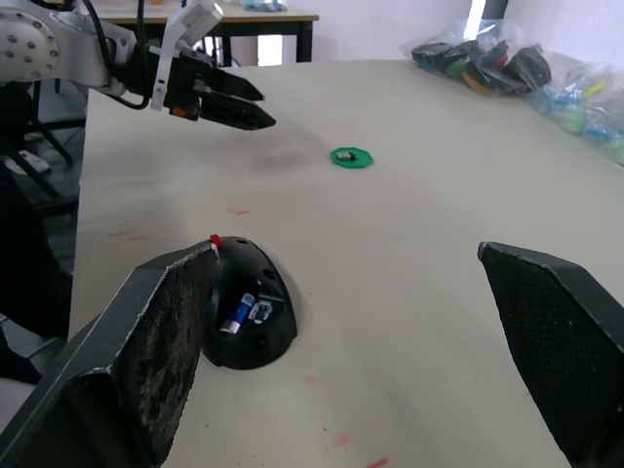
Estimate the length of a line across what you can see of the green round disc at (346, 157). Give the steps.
Real size ≈ 4.6 cm
Opposite edges: (331, 157), (371, 157)
Size in the image = 371 - 331 = 40 px
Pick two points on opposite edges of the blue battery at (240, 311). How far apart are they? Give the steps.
Real size ≈ 2.5 cm
Opposite edges: (227, 331), (251, 295)
Size in the image = sqrt((251 - 227)^2 + (331 - 295)^2) = 43 px
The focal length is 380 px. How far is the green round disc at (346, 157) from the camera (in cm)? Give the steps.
Distance = focal length * real size / size in the image = 380 * 4.6 / 40 = 43.7 cm
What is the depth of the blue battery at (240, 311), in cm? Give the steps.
Distance = focal length * real size / size in the image = 380 * 2.5 / 43 = 22.1 cm
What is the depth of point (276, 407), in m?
0.199
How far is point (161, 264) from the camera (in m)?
0.074
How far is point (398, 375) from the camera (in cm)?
21.6
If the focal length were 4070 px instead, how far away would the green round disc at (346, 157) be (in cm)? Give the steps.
Distance = focal length * real size / size in the image = 4070 * 4.6 / 40 = 468.1 cm
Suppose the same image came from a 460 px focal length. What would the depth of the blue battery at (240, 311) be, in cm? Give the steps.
Distance = focal length * real size / size in the image = 460 * 2.5 / 43 = 26.7 cm
